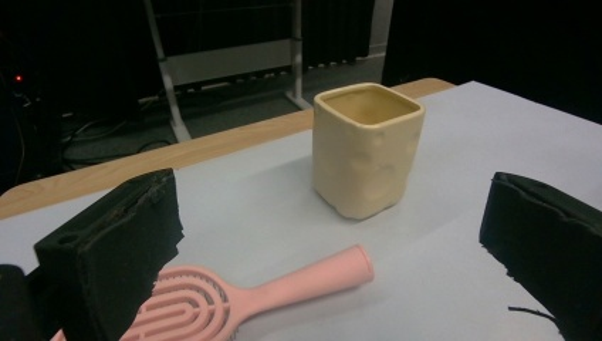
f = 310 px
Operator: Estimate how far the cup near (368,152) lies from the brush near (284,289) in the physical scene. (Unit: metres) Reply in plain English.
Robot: About 0.128 m.
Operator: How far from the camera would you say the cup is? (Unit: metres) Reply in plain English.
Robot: Depth: 0.260 m.
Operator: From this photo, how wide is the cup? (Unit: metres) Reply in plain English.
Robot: It's about 0.098 m across.
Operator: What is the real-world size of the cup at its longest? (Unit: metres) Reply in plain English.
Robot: It's about 0.138 m long.
